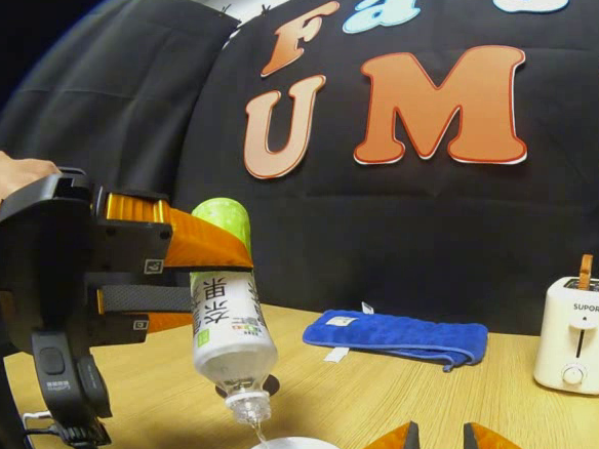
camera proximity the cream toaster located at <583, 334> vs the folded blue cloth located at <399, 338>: The cream toaster
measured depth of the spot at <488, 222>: 0.493 m
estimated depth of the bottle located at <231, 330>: 0.202 m
